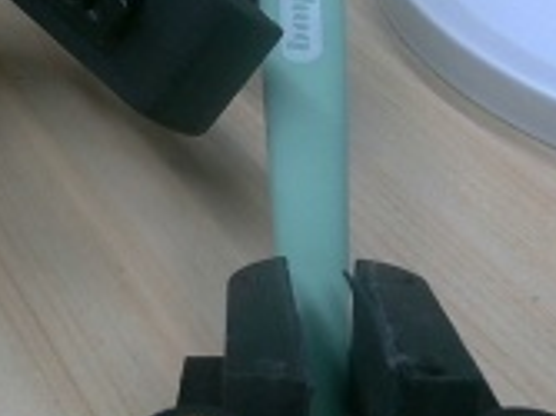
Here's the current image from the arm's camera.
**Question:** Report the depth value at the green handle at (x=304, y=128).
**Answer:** roughly 10.5 centimeters

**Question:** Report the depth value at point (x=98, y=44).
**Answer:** roughly 11.1 centimeters

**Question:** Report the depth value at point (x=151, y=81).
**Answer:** roughly 11.0 centimeters

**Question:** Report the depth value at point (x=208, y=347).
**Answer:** roughly 14.2 centimeters

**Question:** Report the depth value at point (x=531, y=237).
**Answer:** roughly 15.5 centimeters

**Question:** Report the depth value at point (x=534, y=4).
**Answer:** roughly 19.0 centimeters

